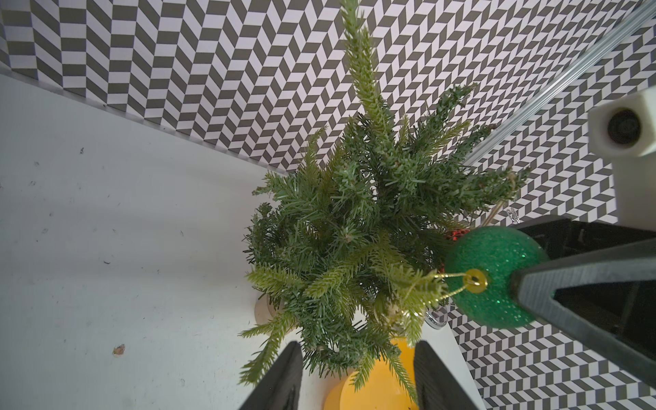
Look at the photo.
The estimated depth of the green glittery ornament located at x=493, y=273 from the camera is 0.120 metres.
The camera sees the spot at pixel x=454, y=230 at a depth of 0.212 metres.
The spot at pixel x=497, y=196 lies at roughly 0.183 metres from the camera.
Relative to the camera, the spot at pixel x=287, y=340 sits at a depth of 0.391 metres.
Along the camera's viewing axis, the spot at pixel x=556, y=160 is 0.648 metres out.
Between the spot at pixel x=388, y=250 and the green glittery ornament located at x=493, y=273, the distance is 0.085 metres.
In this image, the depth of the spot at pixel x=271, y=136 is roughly 0.527 metres.
